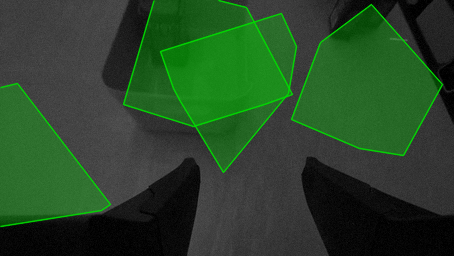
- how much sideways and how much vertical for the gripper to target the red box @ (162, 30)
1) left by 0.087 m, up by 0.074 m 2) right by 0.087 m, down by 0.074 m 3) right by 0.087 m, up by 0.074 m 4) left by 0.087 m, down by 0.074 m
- 1
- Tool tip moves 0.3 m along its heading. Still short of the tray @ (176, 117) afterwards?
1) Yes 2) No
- 2
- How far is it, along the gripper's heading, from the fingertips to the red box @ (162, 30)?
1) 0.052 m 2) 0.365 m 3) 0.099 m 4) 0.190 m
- 4
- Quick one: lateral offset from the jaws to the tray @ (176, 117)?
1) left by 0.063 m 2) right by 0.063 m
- 1
